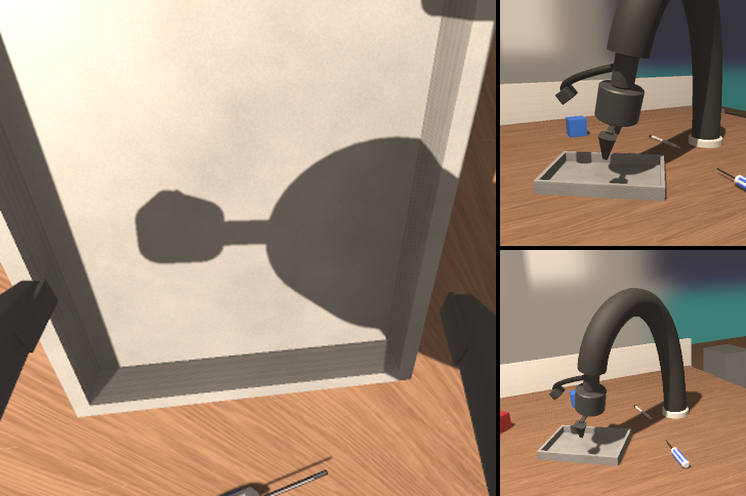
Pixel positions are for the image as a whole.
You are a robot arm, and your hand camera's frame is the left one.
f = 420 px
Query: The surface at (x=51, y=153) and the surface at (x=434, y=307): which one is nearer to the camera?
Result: The nearer one is the surface at (x=51, y=153).
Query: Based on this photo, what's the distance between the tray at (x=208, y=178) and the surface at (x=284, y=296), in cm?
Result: Just about 6.9 cm.
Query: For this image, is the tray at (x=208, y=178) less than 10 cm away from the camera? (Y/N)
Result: N.
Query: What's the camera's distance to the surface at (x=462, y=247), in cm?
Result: It's about 19.2 cm away.
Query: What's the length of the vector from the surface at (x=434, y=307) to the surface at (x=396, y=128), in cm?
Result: ~10.5 cm
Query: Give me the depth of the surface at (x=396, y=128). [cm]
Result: Somewhere near 15.5 cm.
